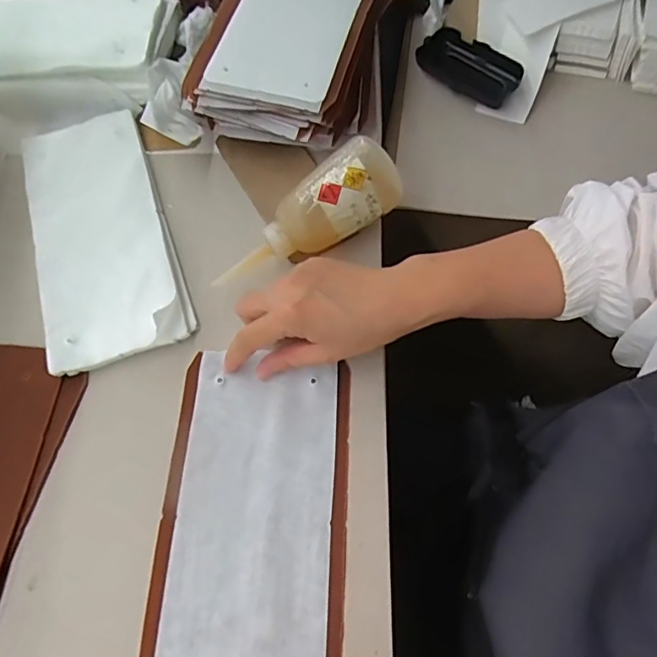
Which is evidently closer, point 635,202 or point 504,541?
point 504,541

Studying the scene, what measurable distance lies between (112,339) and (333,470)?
8.08 inches

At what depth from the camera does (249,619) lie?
349mm

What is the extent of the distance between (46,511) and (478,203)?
0.570 m

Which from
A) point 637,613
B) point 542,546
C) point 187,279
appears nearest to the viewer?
point 637,613

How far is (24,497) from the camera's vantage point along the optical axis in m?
0.390

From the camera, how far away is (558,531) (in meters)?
0.297

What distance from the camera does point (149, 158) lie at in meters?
0.514

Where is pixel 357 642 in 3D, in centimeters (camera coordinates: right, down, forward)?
(1.9, 20.0, 34.0)

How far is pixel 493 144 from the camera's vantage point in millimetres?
607

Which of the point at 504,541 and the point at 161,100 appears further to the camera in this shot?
the point at 161,100

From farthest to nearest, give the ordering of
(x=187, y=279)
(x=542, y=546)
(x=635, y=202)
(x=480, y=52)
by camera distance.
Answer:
(x=480, y=52)
(x=187, y=279)
(x=635, y=202)
(x=542, y=546)

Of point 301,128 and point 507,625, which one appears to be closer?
point 507,625

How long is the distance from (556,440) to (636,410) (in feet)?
0.197

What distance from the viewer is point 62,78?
517mm

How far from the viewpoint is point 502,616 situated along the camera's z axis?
32.7 cm

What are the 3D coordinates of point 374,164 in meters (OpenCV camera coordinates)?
(0.037, -0.132, 0.430)

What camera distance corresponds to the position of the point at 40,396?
16.53 inches

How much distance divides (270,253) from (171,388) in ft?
0.451

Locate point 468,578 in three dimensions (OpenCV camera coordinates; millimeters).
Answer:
(120, 214, 458)

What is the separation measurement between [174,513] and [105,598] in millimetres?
74

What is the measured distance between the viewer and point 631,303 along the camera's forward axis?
0.364m

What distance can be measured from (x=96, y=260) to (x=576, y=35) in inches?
20.12
